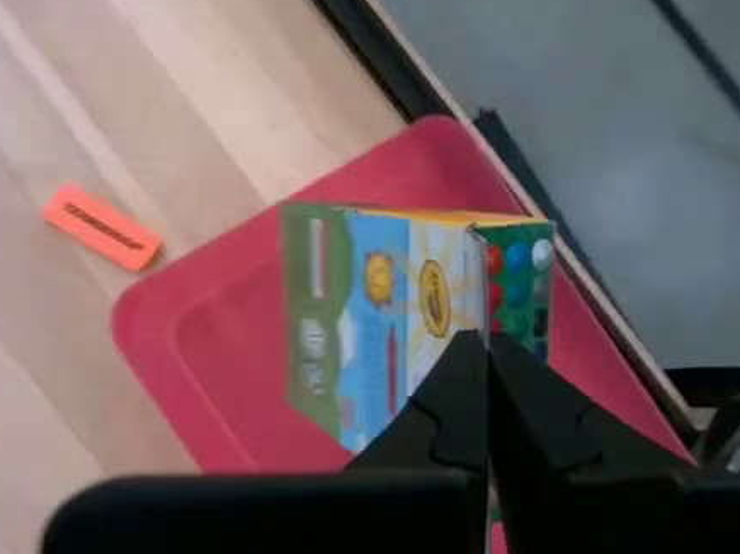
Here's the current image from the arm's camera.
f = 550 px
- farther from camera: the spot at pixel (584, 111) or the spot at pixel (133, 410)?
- the spot at pixel (584, 111)
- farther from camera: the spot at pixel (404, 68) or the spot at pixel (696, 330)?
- the spot at pixel (696, 330)
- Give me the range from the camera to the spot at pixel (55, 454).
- ~28.5 centimeters
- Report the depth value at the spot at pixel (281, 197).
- ~32.5 centimeters
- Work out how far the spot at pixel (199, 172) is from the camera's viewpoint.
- ~31.9 centimeters
